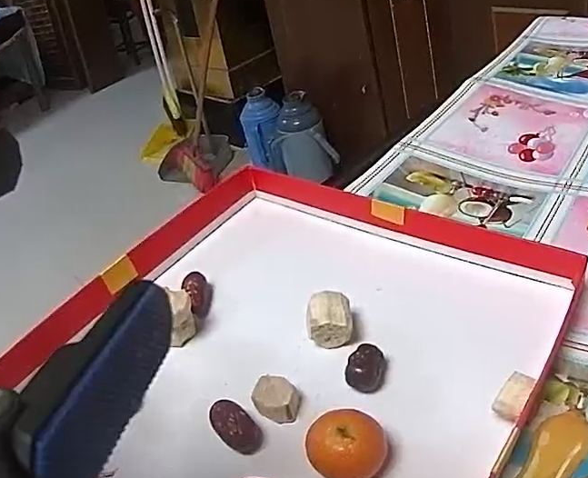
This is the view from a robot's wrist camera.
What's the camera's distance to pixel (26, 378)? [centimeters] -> Pixel (26, 378) sits about 32.0 cm away.
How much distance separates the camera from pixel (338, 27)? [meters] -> About 1.586 m from the camera.
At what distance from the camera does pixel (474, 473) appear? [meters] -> It's about 0.230 m away.
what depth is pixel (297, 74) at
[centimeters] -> 183.8 cm from the camera.
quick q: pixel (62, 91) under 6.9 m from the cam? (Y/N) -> Y
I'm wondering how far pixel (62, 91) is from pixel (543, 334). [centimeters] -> My estimate is 417.9 cm.
